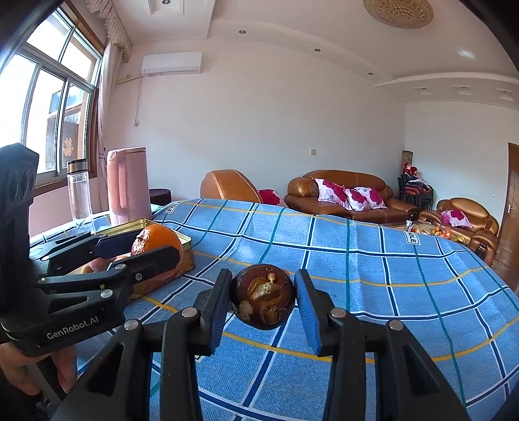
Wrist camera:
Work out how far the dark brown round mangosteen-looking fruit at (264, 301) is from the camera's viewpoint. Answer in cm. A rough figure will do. I'd say 10 cm.
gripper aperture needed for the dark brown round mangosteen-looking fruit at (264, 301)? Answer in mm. Just about 36 mm.
